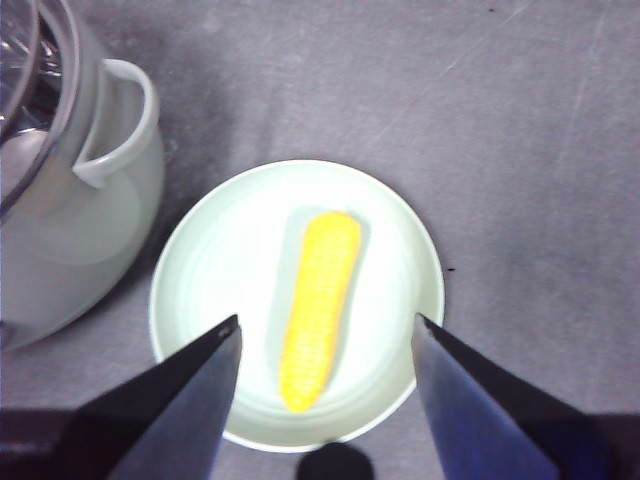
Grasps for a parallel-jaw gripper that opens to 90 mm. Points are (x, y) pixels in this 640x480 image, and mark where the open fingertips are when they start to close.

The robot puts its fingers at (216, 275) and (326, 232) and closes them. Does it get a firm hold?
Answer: No

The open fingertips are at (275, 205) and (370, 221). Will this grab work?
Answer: No

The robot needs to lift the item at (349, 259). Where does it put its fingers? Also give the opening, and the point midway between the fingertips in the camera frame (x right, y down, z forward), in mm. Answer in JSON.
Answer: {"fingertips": [[280, 304], [358, 317]], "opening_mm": 55, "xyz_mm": [-6, 51, 315]}

